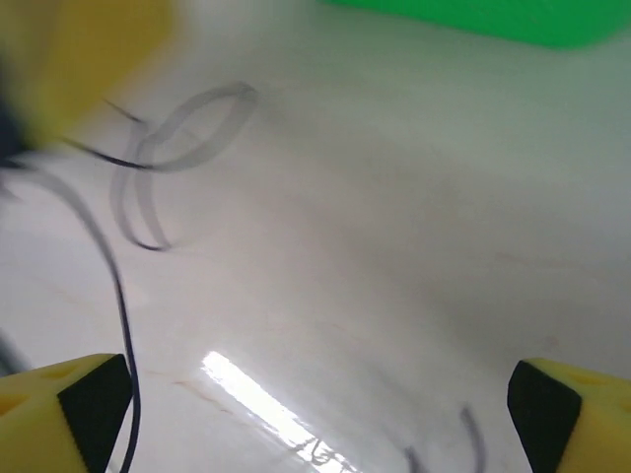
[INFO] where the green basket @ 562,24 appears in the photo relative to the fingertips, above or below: Above.
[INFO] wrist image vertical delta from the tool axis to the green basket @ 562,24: 8 cm up.
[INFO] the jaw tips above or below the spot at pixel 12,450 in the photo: Above.
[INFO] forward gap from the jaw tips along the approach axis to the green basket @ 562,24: 12 cm.
